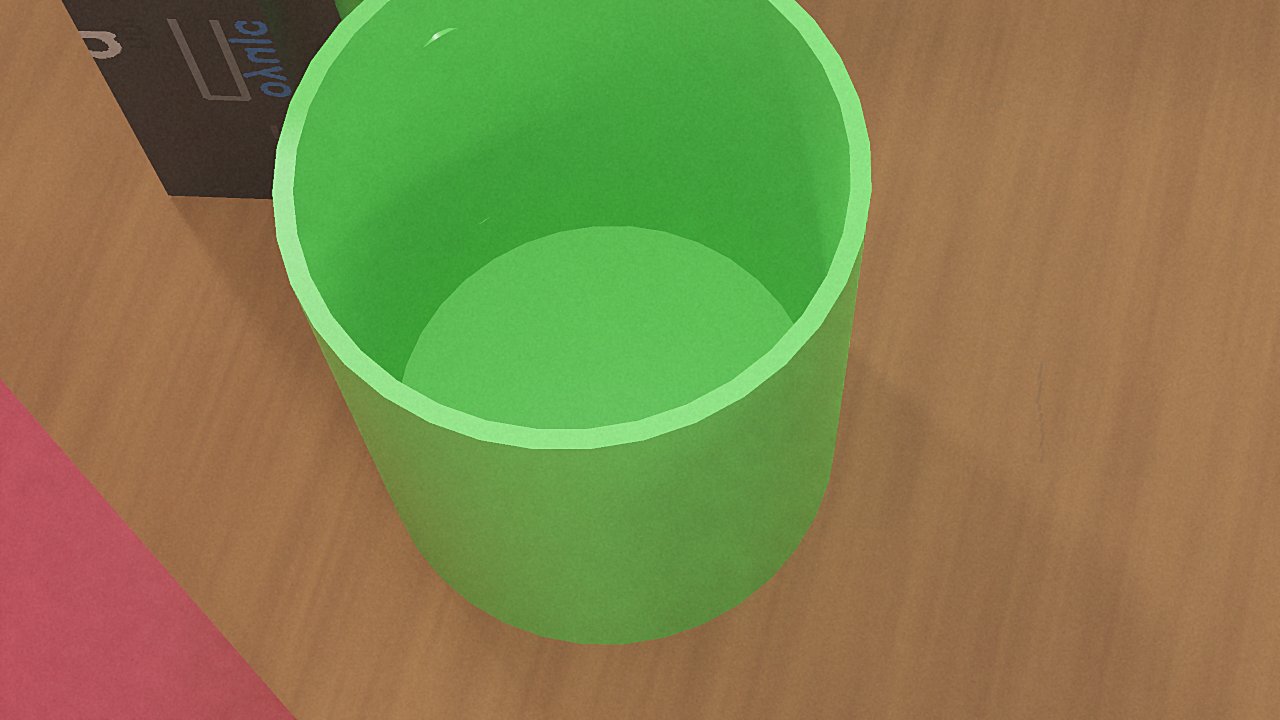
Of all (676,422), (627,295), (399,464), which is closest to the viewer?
(676,422)

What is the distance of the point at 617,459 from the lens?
0.928ft

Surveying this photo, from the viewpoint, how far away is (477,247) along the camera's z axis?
0.39 metres

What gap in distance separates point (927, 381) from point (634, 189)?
6.8cm

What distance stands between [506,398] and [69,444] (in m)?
0.09

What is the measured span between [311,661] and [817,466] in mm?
102

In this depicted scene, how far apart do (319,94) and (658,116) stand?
0.08 meters

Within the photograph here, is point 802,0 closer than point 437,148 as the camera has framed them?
No

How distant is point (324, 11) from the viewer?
39.3 cm

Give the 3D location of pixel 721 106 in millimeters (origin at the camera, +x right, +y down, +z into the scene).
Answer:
(14, -43, 345)

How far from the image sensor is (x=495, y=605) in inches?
14.39

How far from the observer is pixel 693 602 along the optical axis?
358 mm

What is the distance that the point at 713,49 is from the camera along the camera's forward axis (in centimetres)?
33.0

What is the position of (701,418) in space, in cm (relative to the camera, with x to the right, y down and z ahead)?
(0.8, 0.8, 27.8)

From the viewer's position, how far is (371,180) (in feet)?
1.11

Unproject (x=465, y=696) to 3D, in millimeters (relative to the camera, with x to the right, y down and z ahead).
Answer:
(-32, 62, 370)

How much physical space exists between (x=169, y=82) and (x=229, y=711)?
0.12 meters

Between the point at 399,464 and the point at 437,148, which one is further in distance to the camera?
the point at 437,148

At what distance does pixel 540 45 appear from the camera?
0.34 meters

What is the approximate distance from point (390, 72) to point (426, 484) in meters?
0.07

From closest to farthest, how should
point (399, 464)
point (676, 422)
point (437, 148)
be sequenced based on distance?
point (676, 422) < point (399, 464) < point (437, 148)

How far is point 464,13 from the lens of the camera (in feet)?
1.06

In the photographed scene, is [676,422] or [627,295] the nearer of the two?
[676,422]
